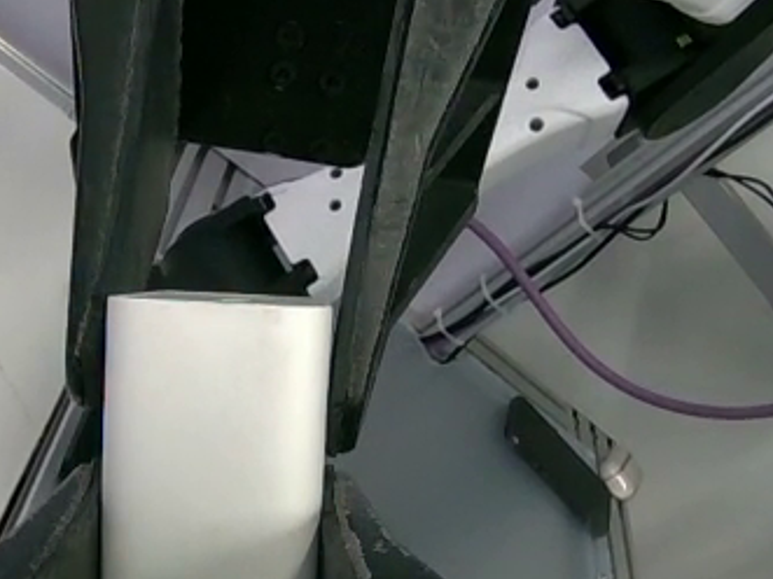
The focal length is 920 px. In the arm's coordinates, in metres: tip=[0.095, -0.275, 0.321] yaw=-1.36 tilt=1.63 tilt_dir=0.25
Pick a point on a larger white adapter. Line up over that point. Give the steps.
Larger white adapter: pixel (216, 379)
Going straight down, the gripper lands at: (219, 488)
Error right in the image ≈ -0.019 m
Error up in the image ≈ -0.006 m, ignoring height (the point only appears above the landing spot because of the viewpoint)
Image right, in the arm's axes = (cos(yaw), sin(yaw)) = (cos(-1.36), sin(-1.36)) = (0.209, -0.978)
Image up, in the arm's axes = (-sin(yaw), cos(yaw)) = (0.978, 0.209)
Move = error right × image right + error up × image up = -0.019 × (0.209, -0.978) + (-0.006) × (0.978, 0.209) = (-0.010, 0.017) m
Goal = tip + move = (0.095, -0.275) + (-0.010, 0.017) = (0.085, -0.258) m
Length of the move = √((-0.010)² + 0.017²) = 0.01972 m
Lined up to begin with (within 0.02 m)? 0.01972 < 0.02, so yes
